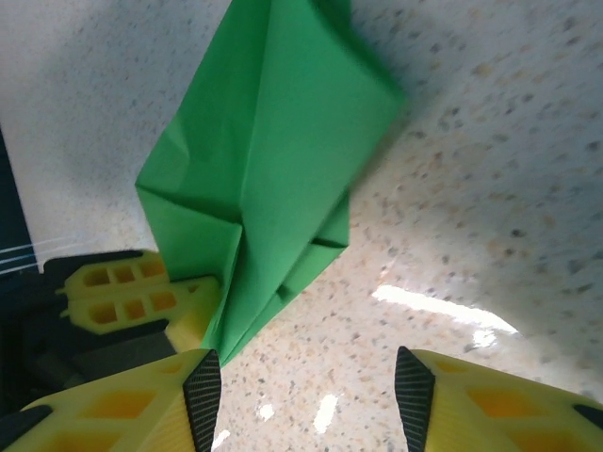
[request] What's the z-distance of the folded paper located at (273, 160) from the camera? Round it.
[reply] From the look of it, the folded paper located at (273, 160) is 5 inches from the camera.
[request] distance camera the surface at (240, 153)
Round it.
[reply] The surface at (240, 153) has a depth from the camera of 6 inches.
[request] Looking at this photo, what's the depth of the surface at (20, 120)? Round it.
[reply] Along the camera's viewing axis, the surface at (20, 120) is 19 inches out.
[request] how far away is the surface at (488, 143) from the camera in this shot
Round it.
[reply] The surface at (488, 143) appears at a camera distance of 4 inches.
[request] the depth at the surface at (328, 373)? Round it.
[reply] The surface at (328, 373) appears at a camera distance of 6 inches.
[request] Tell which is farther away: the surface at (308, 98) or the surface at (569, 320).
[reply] In this photo, of the surface at (308, 98) and the surface at (569, 320), the more distant one is the surface at (308, 98).
